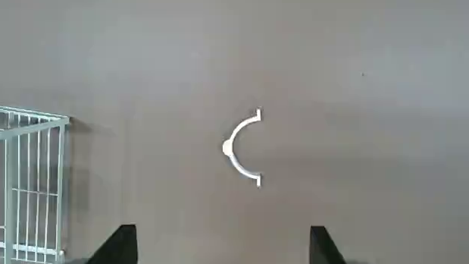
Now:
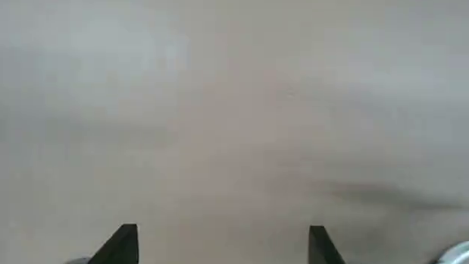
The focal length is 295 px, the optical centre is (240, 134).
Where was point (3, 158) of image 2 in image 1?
[123, 128]
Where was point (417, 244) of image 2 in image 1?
[447, 180]
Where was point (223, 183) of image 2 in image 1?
[293, 138]
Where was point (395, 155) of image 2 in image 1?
[426, 108]
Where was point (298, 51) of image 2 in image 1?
[348, 33]
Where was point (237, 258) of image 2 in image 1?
[305, 199]
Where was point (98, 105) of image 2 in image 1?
[196, 82]
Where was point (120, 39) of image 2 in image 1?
[214, 31]
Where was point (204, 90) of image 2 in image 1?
[278, 66]
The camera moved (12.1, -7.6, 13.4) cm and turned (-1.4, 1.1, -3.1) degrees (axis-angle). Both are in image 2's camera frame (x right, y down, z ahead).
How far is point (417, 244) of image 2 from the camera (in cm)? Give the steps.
Match in image 1: (447, 180)
Lens distortion: small
Corrected for the turn = (447, 180) rotated by (1.4, -1.1, 3.1) degrees = (435, 183)
Disparity in y = 183 - 244 = -61 px
Pixels from centre = 183 - 134 = 49 px
Depth = (focal length · move down - pixels from centre · move ahead) / disparity = (295 · (-7.6) - 49 · 13.4) / (-61) = (-2242 - 656.6) / (-61) = -2898.6 / (-61) = 47.5 cm
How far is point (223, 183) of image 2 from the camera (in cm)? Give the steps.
Match in image 1: (293, 138)
Lens distortion: small
Corrected for the turn = (293, 138) rotated by (1.4, -1.1, 3.1) degrees = (287, 133)
Disparity in x = 287 - 223 = 64 px
Pixels from centre = 287 - 240 = 47 px
Depth = (focal length · move right - pixels from centre · move ahead) / disparity = (295 · 12.1 - 47 · 13.4) / 64 = (3569.5 - 629.8) / 64 = 2939.7 / 64 = 45.9 cm
